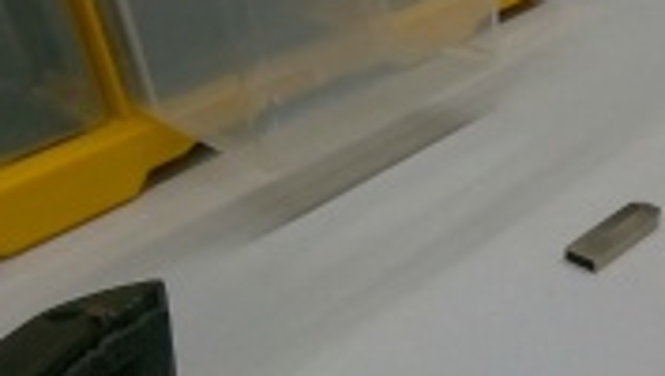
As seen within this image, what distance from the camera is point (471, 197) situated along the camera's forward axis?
0.288 m

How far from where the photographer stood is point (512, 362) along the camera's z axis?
0.687 feet

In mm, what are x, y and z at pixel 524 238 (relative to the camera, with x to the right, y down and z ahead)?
(62, 16, 259)

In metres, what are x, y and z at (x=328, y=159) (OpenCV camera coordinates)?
(0.000, -0.010, 0.330)

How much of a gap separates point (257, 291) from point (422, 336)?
0.059 metres

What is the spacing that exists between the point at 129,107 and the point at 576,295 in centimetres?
18.1

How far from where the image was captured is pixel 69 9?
30.7cm

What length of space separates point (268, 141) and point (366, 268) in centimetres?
5.1

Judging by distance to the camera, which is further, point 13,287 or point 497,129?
point 497,129

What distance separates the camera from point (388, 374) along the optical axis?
0.215 metres

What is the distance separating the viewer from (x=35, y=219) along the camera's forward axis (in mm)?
304

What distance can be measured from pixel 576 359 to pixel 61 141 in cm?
20.1

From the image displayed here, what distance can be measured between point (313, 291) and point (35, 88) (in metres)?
0.124

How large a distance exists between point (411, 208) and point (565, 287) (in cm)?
7.1

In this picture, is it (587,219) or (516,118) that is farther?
(516,118)

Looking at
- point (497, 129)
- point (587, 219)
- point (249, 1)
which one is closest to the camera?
point (249, 1)

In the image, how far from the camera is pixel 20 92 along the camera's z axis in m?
0.304

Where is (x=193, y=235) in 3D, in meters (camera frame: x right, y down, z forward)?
(-0.046, 0.017, 0.296)

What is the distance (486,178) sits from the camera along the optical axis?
29.6 cm

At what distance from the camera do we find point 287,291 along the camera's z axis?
0.842ft

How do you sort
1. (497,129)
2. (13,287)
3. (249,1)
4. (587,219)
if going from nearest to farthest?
(249,1)
(587,219)
(13,287)
(497,129)

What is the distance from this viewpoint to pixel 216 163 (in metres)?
0.342
